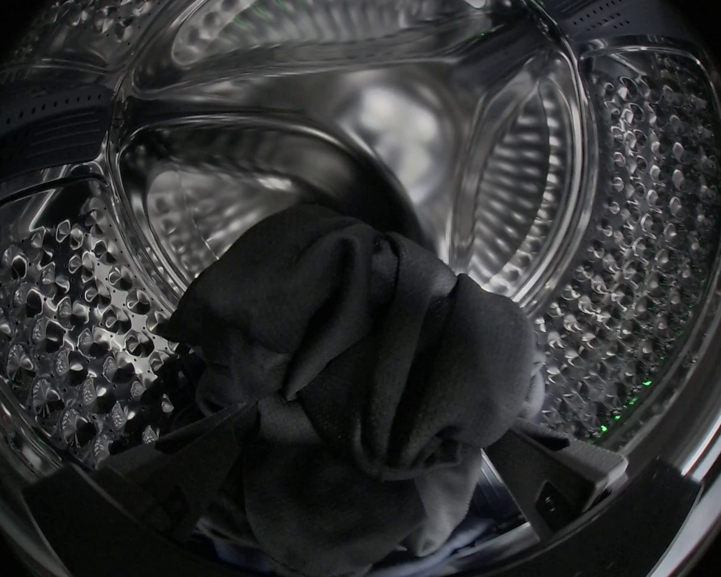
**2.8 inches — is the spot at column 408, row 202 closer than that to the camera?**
no

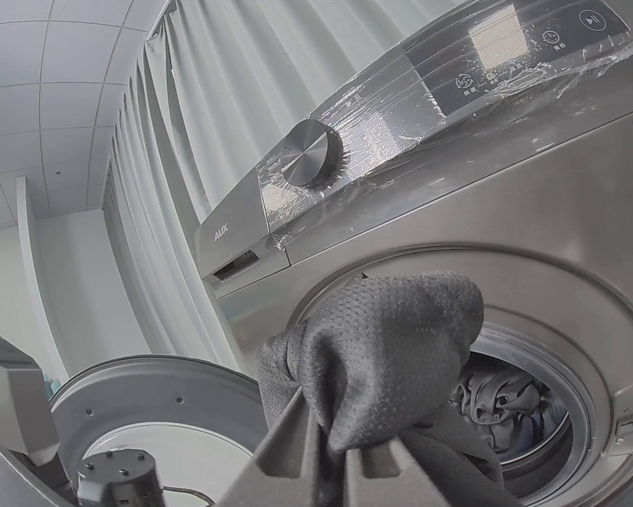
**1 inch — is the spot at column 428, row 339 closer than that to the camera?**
no

